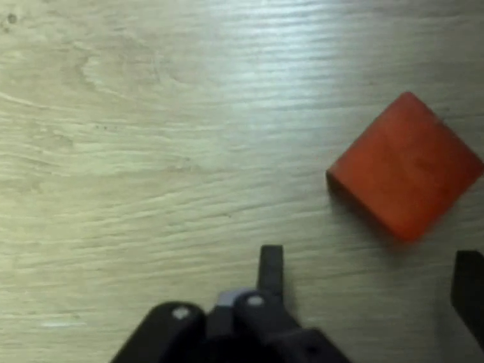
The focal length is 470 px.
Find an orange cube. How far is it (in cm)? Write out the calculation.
Location: (408, 166)
Endpoints: (366, 212), (447, 128)
Apparent size = √((447 - 366)² + (212 - 128)²) = 117 px
True size ≈ 3.9 cm
Depth = focal length × true size / apparent size = 470 × 3.9 / 117 = 15.7 cm
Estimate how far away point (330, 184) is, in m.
0.191
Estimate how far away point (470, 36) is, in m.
0.193
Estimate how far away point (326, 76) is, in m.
0.198
